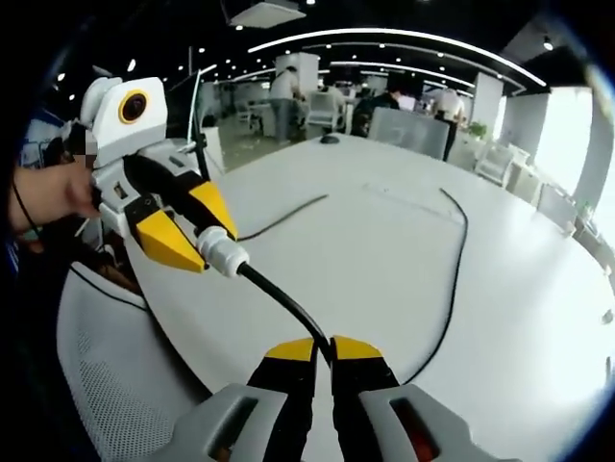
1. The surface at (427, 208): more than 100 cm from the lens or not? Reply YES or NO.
NO
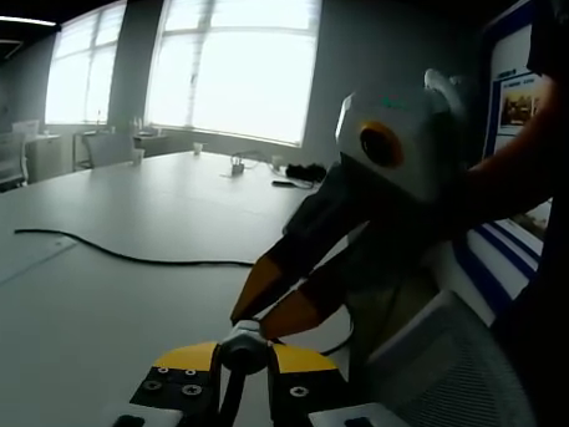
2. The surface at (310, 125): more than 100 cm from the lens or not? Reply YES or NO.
YES
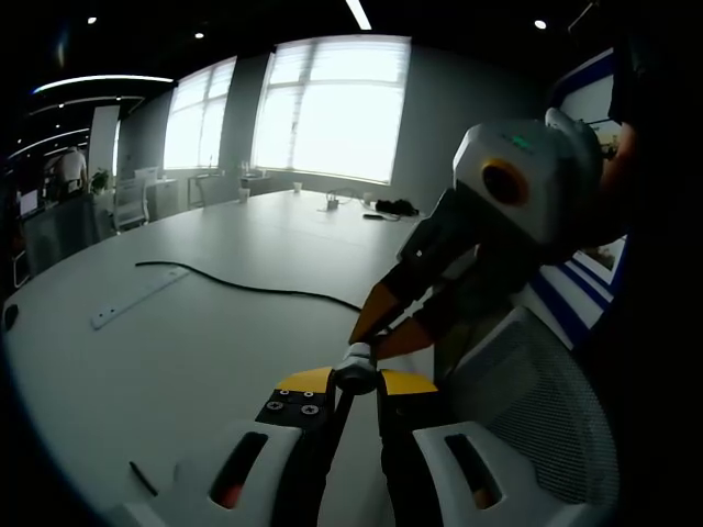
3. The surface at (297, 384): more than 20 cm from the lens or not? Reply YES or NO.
NO
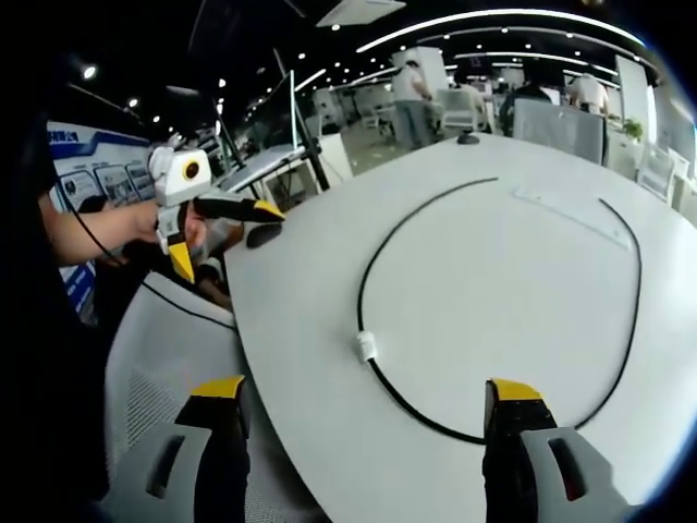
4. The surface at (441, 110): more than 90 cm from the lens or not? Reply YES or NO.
YES
